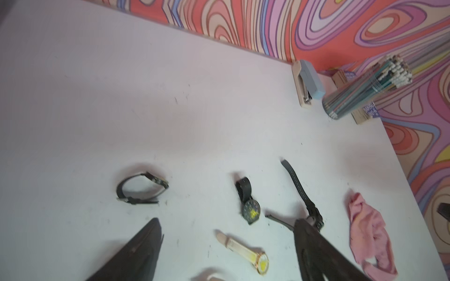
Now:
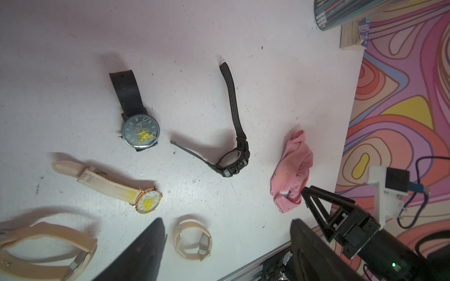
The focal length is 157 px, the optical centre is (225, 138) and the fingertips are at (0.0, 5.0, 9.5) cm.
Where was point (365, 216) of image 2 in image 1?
out of view
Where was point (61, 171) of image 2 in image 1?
[219, 240]
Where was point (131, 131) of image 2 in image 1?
[247, 211]
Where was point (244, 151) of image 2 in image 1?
[317, 215]
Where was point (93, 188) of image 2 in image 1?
[234, 251]
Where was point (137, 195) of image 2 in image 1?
[256, 257]
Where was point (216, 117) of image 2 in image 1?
[287, 194]
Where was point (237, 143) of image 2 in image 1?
[308, 211]
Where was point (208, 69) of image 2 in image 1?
[274, 165]
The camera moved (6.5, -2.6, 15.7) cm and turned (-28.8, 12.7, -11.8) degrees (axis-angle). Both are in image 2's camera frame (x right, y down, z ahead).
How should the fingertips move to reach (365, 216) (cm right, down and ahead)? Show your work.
Same point in image 1: out of view, so can't triangulate
Depth ≈ 23.2 cm
Right of the camera ≈ 20.7 cm
Down from the camera ≈ 10.7 cm
From the fingertips = (right, down, depth) - fingertips = (20.7, 10.7, 23.2) - (0.0, 5.0, 9.5) = (20.7, 5.7, 13.7) cm
Is that point where the fingertips would close? no
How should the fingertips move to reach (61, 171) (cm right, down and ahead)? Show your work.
Same point in image 1: (219, 240)
Lens distortion: small
With the camera's turn undone = (219, 240) rotated by (28.8, -12.7, 11.8) degrees = (176, 146)
Disparity in x = 176 - 61 = 115 px
Pixels from centre = 176 - 225 = -49 px
Depth = (focal length · move right - pixels from centre · move ahead) / disparity = (157 · 6.5 - (-49) · 15.7) / 115 = (1020.5 - (-769.3)) / 115 = 1789.8 / 115 = 15.6 cm
Right of the camera ≈ -16.3 cm
Down from the camera ≈ 3.0 cm
From the fingertips = (right, down, depth) - fingertips = (-16.3, 3.0, 15.6) - (0.0, 5.0, 9.5) = (-16.3, -2.0, 6.1) cm
Is that point where the fingertips would close? no
